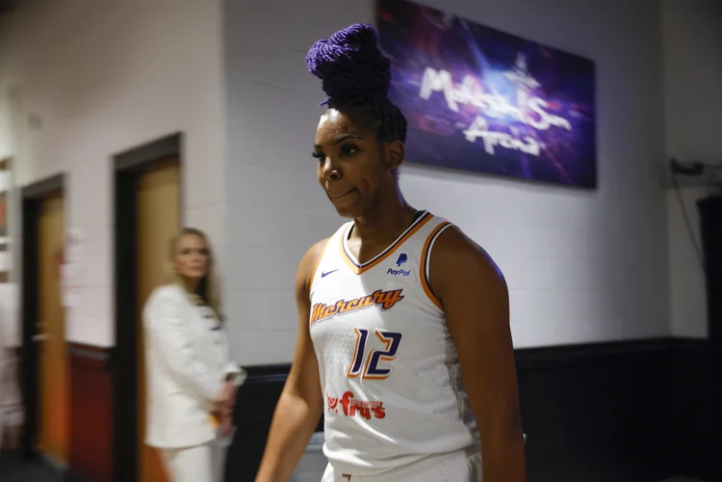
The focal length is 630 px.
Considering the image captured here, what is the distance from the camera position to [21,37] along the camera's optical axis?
4789mm

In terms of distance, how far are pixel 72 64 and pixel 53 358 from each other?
2.10 metres

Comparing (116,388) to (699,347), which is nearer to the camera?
(116,388)

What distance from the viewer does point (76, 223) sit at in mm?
3850

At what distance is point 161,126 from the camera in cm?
288

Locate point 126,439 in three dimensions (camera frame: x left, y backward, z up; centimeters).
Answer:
(125, -334, -105)

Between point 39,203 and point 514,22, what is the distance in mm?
3634

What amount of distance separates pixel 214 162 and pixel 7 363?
164 centimetres

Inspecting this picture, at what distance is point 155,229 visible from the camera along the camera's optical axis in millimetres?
3203

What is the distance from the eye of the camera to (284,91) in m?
2.57

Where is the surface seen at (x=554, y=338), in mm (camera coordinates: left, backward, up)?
(-1074, -3479, -541)

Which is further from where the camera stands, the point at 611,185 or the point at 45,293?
the point at 45,293

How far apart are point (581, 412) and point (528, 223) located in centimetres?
115

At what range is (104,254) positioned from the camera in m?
3.45

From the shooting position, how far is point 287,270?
2.55m

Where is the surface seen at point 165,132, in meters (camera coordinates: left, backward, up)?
(0.89, -2.86, 0.49)

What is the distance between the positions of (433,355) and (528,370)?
2.37 metres

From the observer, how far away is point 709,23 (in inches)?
163

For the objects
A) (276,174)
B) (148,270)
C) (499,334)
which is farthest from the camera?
(148,270)

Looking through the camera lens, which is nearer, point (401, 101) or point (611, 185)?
point (401, 101)

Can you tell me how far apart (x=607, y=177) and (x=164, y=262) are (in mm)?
2669

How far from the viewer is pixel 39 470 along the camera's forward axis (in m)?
4.42

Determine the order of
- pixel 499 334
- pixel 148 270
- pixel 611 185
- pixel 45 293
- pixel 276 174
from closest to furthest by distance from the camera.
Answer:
1. pixel 499 334
2. pixel 276 174
3. pixel 148 270
4. pixel 611 185
5. pixel 45 293
